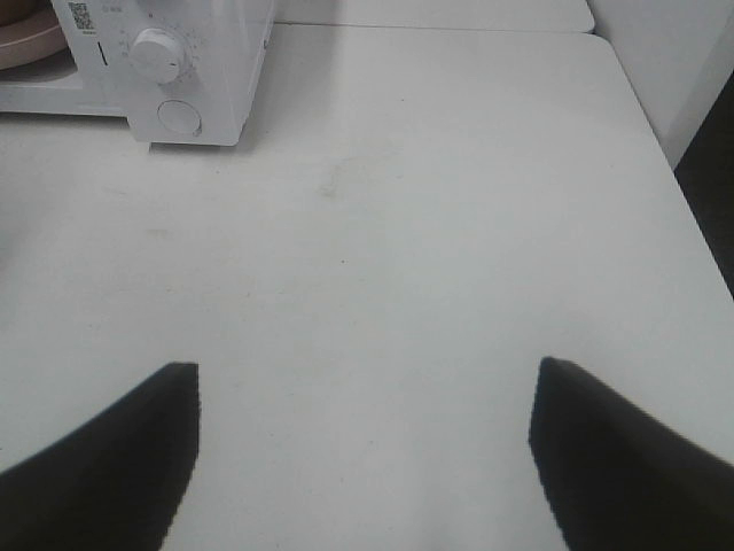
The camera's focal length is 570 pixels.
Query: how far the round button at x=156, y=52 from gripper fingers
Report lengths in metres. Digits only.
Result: 0.385
